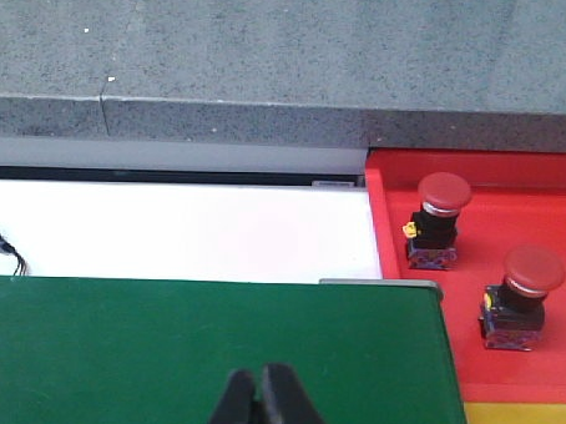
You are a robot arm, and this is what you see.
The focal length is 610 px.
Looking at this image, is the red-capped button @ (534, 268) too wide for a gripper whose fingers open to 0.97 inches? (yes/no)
Yes.

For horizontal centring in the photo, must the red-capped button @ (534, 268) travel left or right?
left

